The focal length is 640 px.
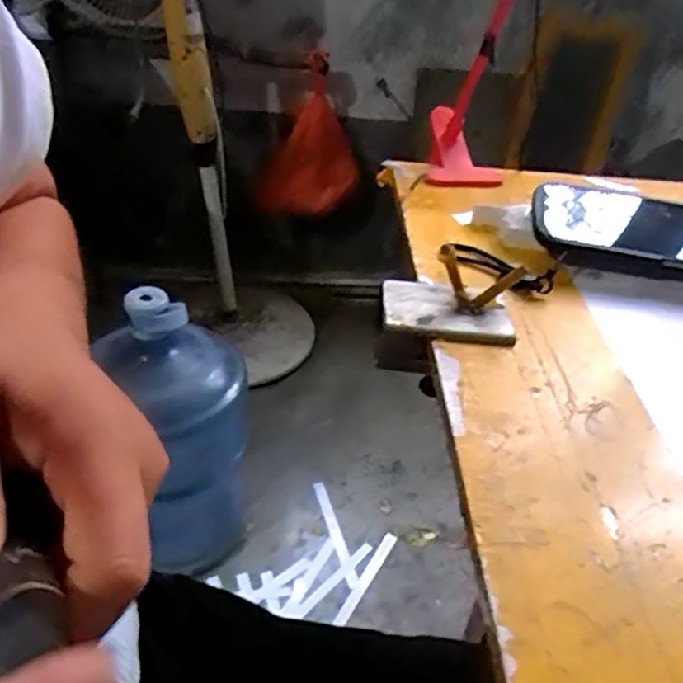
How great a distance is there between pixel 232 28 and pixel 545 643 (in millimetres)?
1453

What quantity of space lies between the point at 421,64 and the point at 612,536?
1.38m

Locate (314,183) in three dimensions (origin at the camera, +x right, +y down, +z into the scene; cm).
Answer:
(-6.6, -39.0, 157.1)

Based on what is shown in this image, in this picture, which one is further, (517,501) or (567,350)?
(567,350)

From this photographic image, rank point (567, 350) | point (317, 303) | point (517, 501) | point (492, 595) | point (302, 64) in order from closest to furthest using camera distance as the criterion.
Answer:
point (492, 595), point (517, 501), point (567, 350), point (302, 64), point (317, 303)

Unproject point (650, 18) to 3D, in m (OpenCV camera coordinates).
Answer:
(0.707, -0.739, 1.456)

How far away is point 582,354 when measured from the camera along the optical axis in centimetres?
39.0

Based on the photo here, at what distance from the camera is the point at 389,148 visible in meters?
1.64

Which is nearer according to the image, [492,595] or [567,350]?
[492,595]

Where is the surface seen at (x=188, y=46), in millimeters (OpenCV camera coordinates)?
(-273, -527, 1138)

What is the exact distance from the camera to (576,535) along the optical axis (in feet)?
0.92

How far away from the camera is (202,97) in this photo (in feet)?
3.89

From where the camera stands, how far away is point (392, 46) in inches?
56.11

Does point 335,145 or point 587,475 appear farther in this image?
point 335,145

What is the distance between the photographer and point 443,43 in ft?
4.64

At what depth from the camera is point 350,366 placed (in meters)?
1.48

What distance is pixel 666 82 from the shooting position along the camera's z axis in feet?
4.96

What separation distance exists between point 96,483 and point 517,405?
24.2 cm

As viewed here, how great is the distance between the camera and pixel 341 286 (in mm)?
1626

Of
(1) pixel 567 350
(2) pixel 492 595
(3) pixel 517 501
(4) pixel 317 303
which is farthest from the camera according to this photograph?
(4) pixel 317 303

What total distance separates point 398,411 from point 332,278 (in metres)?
0.43

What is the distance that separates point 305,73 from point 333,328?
588 millimetres

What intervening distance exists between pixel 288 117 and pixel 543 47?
590 mm
